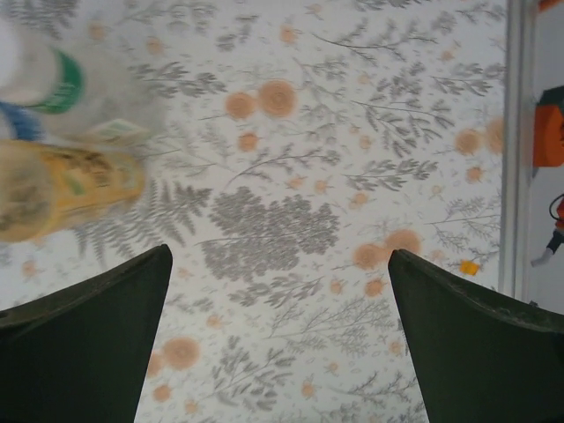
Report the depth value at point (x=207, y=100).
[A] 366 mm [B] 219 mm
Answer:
A
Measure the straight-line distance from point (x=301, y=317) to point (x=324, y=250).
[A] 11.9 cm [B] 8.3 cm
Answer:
B
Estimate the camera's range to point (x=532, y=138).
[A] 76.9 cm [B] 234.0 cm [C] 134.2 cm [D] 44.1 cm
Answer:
D
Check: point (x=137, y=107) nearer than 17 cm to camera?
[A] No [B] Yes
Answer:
A
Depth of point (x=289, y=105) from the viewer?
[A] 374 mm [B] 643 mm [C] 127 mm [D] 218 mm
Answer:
A
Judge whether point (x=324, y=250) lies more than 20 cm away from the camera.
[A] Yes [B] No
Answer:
A
